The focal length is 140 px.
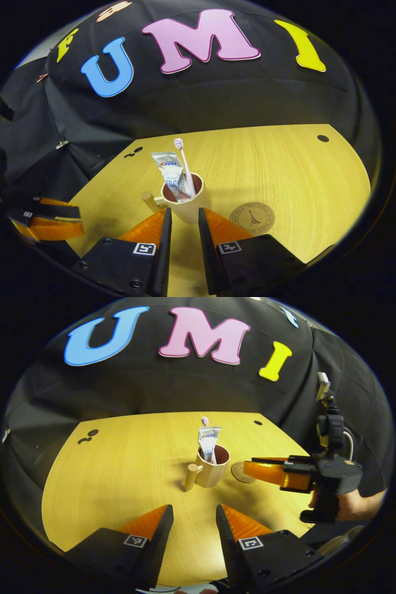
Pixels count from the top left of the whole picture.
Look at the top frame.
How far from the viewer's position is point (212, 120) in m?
0.547

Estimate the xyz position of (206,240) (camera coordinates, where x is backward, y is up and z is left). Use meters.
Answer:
(-0.079, -0.080, -0.010)

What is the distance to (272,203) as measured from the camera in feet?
0.720

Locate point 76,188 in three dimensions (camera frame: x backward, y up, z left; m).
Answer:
(-0.649, -0.352, 0.925)

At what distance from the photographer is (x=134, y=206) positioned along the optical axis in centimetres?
30.0

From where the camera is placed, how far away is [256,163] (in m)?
0.342

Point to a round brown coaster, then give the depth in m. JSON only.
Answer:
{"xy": [253, 216], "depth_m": 0.208}

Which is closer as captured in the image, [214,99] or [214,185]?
[214,185]

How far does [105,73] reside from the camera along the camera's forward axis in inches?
15.75

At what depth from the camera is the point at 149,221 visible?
106mm

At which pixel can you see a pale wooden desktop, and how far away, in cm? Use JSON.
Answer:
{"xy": [276, 172], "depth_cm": 28.7}

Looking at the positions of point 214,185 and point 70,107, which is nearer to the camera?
point 214,185

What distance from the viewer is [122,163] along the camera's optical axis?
0.538m

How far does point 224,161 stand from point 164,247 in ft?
1.102

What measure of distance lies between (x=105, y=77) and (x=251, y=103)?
25.60 inches

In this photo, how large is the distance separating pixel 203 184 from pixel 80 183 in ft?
3.448

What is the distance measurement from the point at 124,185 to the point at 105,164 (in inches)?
18.01

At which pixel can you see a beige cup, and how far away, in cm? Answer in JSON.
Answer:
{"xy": [187, 208], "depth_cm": 18.8}

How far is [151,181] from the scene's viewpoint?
0.381 m
